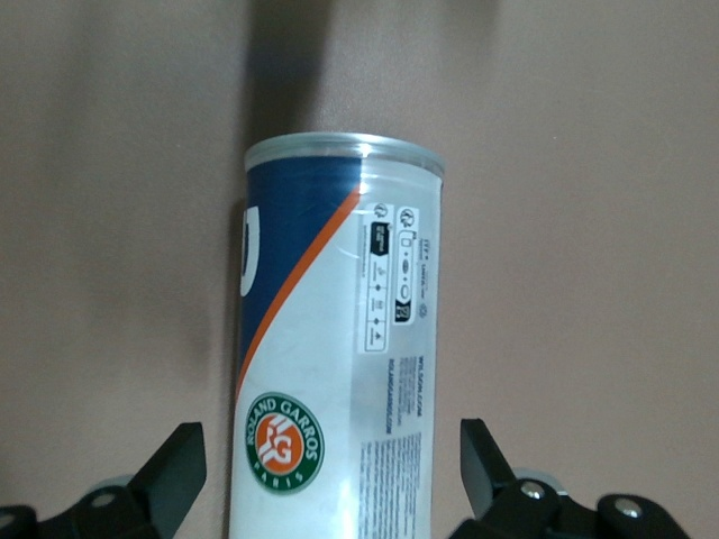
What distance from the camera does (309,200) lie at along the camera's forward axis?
13.4 cm

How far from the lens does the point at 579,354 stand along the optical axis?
0.23 metres

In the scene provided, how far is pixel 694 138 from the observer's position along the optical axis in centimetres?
25.6

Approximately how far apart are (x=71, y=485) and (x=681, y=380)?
0.31 m

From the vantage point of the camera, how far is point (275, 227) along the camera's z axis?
137 millimetres

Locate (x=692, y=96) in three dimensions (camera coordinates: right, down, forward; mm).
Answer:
(197, -105, 257)

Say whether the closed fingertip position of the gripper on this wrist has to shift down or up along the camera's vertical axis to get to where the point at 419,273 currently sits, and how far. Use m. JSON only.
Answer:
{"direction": "up", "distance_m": 0.059}

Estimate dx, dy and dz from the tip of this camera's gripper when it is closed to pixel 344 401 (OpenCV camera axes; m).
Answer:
(0.005, -0.020, -0.033)

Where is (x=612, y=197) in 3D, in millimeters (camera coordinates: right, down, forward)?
(140, -42, 242)

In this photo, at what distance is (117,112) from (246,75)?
5.8 cm

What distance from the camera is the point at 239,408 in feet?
0.47

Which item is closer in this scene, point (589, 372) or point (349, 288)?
point (349, 288)

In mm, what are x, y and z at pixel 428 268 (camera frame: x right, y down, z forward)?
(22, -1, 148)

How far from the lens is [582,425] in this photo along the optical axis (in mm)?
231

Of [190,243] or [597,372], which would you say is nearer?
[190,243]

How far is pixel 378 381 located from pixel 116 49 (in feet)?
0.59

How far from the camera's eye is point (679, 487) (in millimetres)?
243

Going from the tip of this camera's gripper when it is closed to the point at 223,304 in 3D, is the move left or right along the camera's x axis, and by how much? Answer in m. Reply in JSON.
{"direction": "left", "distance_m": 0.051}

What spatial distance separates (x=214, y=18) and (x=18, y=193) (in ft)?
0.37

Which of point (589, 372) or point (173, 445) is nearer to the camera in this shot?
point (173, 445)

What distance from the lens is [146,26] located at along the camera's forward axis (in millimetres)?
191

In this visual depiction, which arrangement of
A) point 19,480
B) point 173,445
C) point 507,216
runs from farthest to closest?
point 507,216
point 19,480
point 173,445

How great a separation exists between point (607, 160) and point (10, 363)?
0.997 ft

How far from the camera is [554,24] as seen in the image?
0.780 feet

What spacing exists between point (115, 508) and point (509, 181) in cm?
21.1

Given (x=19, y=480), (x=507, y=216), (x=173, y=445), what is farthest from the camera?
(x=507, y=216)

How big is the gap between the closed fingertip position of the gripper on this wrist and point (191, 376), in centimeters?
6.9
